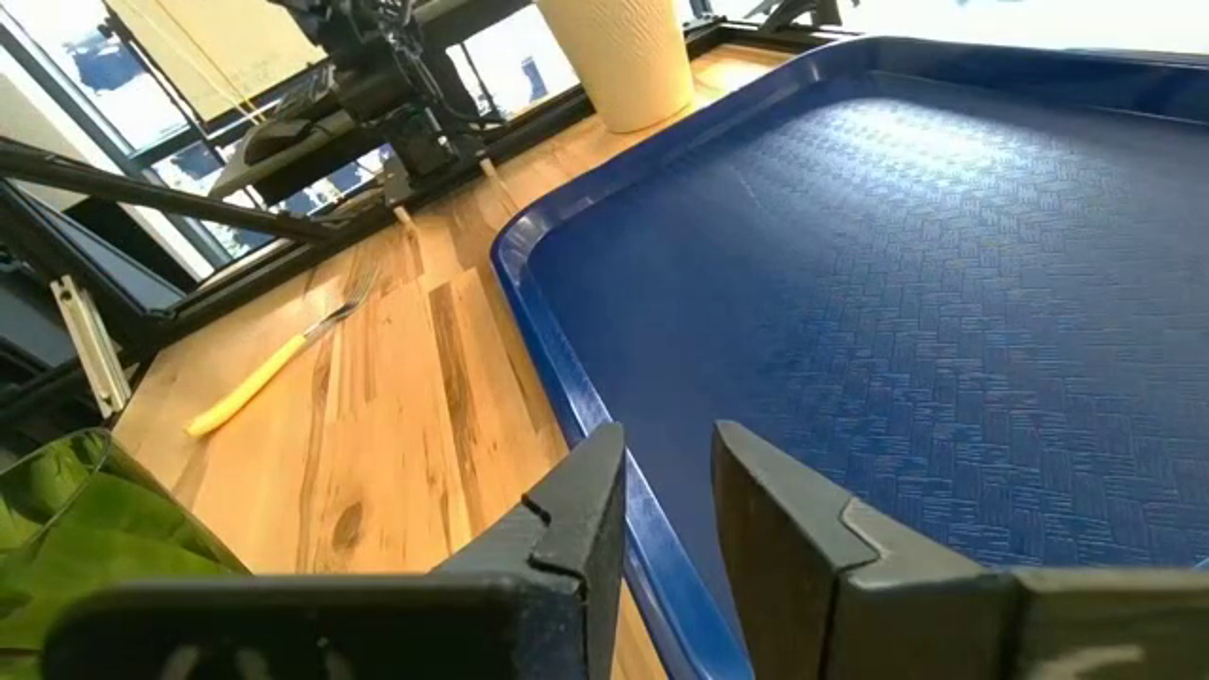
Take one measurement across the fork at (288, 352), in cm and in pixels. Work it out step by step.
Real size ≈ 20.5 cm
Endpoints: (195, 436), (376, 273)
Apparent size = √((376 - 195)² + (436 - 273)²) = 244 px
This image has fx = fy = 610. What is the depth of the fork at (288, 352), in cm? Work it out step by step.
Depth = focal length × real size / apparent size = 610 × 20.5 / 244 = 51.2 cm
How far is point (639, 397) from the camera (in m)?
0.305
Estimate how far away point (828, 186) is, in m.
0.383
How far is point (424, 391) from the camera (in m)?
0.391
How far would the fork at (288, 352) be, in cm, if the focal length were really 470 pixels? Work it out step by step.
Depth = focal length × real size / apparent size = 470 × 20.5 / 244 = 39.5 cm
